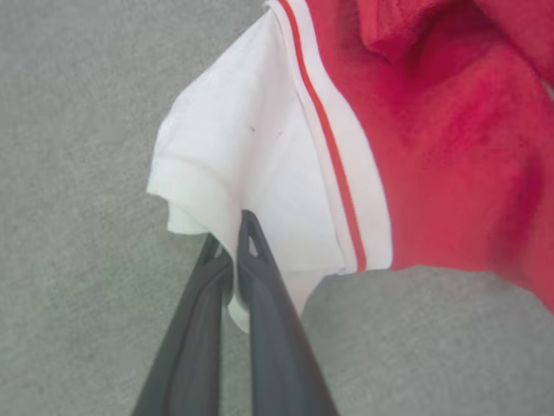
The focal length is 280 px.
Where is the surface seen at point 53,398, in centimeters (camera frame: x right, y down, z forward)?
(-11.1, 9.6, 12.9)

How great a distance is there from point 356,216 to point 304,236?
27 mm

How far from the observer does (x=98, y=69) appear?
0.151 meters

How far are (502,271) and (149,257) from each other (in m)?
0.175

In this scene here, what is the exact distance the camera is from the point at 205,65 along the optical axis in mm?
153

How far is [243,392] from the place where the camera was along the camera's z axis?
0.445ft

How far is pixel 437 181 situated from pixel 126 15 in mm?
198

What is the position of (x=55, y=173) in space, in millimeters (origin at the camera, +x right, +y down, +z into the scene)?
(-120, -19, 141)

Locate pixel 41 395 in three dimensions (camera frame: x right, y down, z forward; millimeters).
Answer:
(-118, 95, 129)

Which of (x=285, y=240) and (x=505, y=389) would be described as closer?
(x=285, y=240)

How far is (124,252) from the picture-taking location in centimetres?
13.7

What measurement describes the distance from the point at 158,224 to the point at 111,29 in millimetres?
123

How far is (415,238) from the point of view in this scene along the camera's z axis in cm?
14.3

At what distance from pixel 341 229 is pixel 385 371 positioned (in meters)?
0.074

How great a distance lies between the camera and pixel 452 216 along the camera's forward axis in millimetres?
138

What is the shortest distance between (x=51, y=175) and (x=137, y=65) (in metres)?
0.078

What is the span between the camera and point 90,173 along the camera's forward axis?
0.464 ft

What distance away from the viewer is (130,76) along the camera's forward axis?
0.150 meters

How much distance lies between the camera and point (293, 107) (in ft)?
0.453
